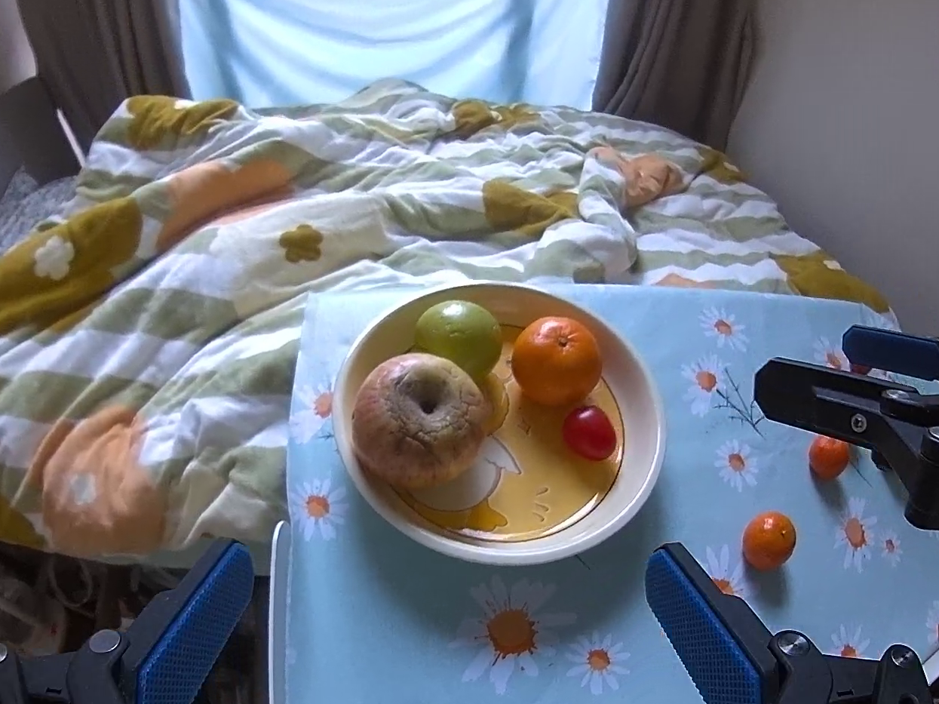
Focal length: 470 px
Width of the cherry tomato @ column 590, row 436 greater than 20 mm?
Yep.
What is the direct line distance between the cherry tomato @ column 590, row 436 and the bowl @ column 528, row 505? A rough figure will do.
54 mm.
Need depth of the bowl from the camera. A rough figure will do.
262 mm.
From this vantage point, how far off is the cherry tomato @ column 590, row 436? A rough figure will do.
265 mm.
